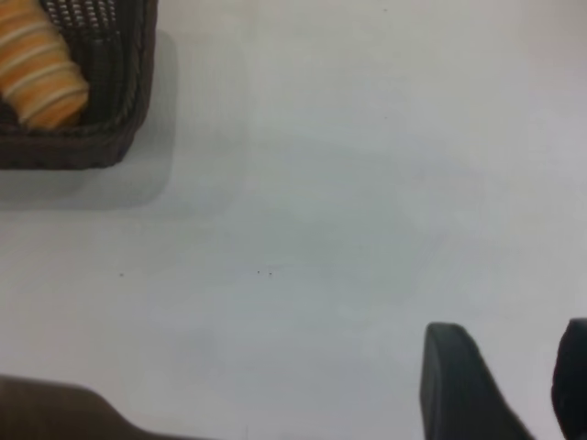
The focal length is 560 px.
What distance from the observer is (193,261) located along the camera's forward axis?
1.447ft

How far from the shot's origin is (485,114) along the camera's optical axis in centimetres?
52.8

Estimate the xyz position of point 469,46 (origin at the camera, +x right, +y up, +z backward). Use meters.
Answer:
(0.181, 0.179, -0.564)

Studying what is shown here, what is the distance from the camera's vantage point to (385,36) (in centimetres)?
56.2

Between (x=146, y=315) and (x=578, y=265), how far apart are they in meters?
0.350

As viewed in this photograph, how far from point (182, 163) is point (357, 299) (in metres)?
0.188

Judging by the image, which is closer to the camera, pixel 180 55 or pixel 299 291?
pixel 299 291

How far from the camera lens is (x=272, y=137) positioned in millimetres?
499

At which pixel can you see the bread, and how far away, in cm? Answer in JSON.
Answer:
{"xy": [41, 73], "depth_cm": 42.6}

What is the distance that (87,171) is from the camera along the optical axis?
0.469 m

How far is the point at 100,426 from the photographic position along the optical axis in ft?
1.250

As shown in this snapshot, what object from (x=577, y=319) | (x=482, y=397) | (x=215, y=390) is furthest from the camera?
(x=577, y=319)

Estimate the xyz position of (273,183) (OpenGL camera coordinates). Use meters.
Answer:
(-0.013, 0.035, -0.478)

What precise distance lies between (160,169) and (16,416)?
0.215 metres

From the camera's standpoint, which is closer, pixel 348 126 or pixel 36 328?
pixel 36 328

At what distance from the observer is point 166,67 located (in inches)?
20.64

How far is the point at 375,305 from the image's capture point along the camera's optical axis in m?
0.436

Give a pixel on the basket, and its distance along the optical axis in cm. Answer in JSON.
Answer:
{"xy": [110, 137], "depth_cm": 37.6}

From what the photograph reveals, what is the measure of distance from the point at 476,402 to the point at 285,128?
1.413 feet
